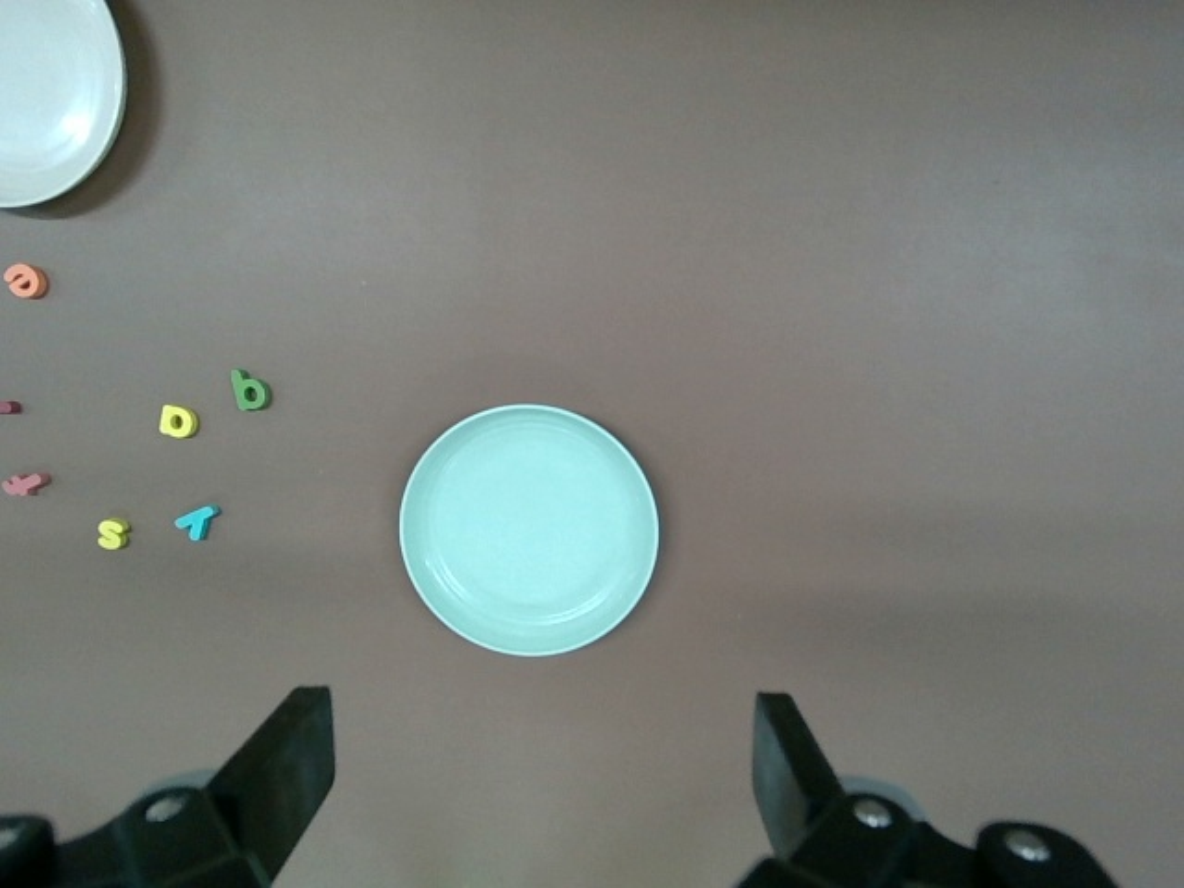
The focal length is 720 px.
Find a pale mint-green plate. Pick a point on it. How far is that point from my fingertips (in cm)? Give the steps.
Where the fingertips would meet: pixel (549, 707), depth ≈ 16.4 cm
Pale mint-green plate: pixel (528, 518), depth ≈ 56.7 cm
Ahead = object depth − fingertip depth = 56.7 − 16.4 = 40.3 cm
Right of the fingertips ≈ -4.3 cm
Down from the fingertips ≈ -0.3 cm
Straight-line distance = √(ahead² + right² + down²) = √(40.3² + (-4.3)² + (-0.3)²) = 40.5 cm
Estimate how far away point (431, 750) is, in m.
0.608
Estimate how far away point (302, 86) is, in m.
0.527
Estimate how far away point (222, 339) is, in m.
0.560
